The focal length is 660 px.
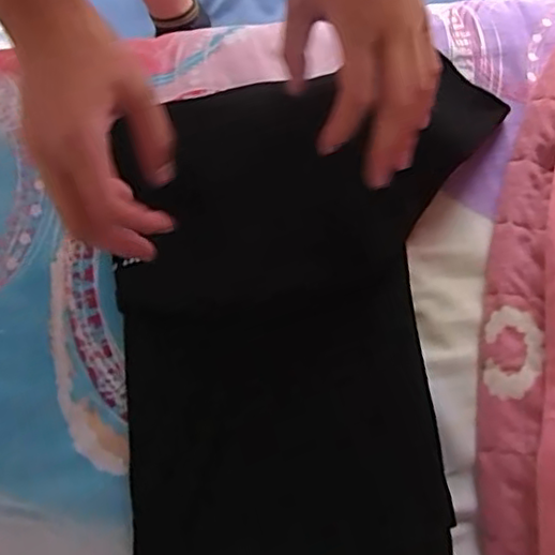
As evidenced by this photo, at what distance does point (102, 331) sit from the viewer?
0.499 m

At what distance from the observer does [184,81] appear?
0.537m

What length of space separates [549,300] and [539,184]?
0.093 meters

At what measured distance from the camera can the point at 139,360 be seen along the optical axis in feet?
1.580

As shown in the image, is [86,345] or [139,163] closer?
[139,163]

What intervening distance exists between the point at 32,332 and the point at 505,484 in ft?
1.114

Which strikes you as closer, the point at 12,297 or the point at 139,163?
the point at 139,163

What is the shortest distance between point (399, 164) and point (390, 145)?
20mm

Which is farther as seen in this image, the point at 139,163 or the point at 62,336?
the point at 62,336

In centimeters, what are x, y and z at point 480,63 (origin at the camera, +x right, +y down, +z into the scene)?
(16.3, -17.1, 50.3)

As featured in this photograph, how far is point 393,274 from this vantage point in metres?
0.475

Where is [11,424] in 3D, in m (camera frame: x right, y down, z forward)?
(-0.179, 0.096, 0.499)

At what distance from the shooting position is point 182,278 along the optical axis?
487 mm

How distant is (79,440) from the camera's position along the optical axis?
0.488m

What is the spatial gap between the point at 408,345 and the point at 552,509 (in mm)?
132

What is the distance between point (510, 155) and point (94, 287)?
1.054ft

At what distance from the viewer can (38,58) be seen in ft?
1.288

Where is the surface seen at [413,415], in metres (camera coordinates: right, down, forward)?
(0.093, 0.091, 0.462)

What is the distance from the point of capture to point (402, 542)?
44.5 centimetres

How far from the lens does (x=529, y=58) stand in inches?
19.59
